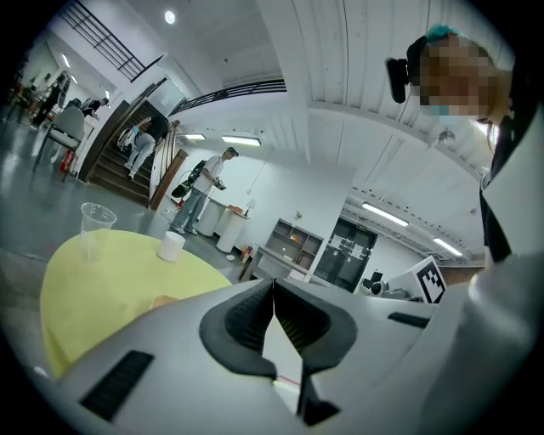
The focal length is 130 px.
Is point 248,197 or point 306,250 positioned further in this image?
point 248,197

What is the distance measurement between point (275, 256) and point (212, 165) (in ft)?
5.757

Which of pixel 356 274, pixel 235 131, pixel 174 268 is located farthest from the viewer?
pixel 356 274

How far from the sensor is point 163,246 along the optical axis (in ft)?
1.221

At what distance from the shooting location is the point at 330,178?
2340 mm

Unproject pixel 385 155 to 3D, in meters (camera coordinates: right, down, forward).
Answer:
(1.817, -0.990, 1.529)

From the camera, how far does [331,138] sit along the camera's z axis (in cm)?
186.5

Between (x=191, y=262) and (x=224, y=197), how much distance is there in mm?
2670

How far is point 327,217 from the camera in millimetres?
2162

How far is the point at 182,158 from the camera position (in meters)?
2.035

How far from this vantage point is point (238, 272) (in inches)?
75.72

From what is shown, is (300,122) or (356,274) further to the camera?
(356,274)

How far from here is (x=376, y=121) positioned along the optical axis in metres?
1.053

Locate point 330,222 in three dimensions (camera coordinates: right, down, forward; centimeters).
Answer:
(102.7, 7.8, 213.0)

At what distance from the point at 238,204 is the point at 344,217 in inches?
144.83

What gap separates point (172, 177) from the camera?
2.021 metres

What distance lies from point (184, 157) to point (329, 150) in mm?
2781

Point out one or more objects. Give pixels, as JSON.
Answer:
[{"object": "container", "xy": [164, 302]}]
